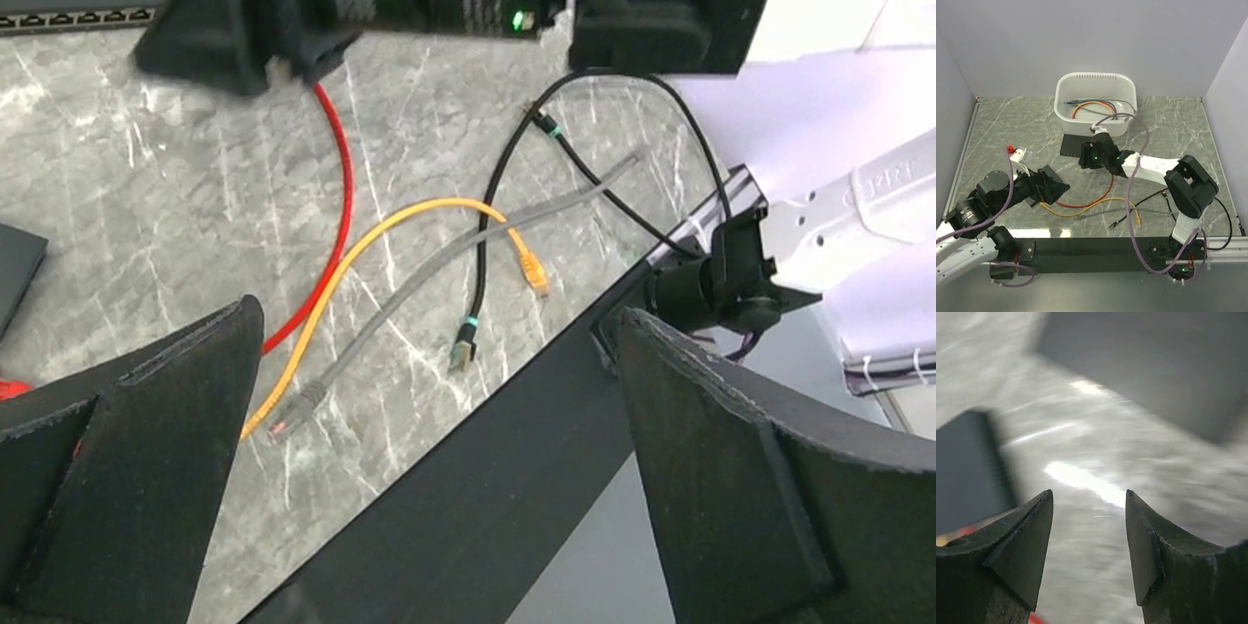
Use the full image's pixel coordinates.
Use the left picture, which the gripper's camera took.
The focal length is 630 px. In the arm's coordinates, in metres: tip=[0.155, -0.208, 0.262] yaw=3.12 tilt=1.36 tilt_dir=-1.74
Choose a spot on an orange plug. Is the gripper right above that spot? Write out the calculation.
Orange plug: at (532, 277)
Going straight down, the gripper lands at: (190, 431)
Gap right in the image ~ 0.239 m
Gap up in the image ~ 0.144 m
Image right, in the arm's axes = (cos(yaw), sin(yaw)) = (cos(3.12), sin(3.12)) = (-1.000, 0.022)
Image up, in the arm's axes = (-sin(yaw), cos(yaw)) = (-0.022, -1.000)
Move = gap right * image right + gap up * image up = 0.239 * (-1.000, 0.022) + 0.144 * (-0.022, -1.000) = (-0.242, -0.139) m
New position = tip + move = (0.155, -0.208) + (-0.242, -0.139) = (-0.087, -0.347) m
Distance to move = sqrt((-0.242)**2 + (-0.139)**2) = 0.279 m
Lined up (within 0.02 m)? 0.279 >= 0.02, so no
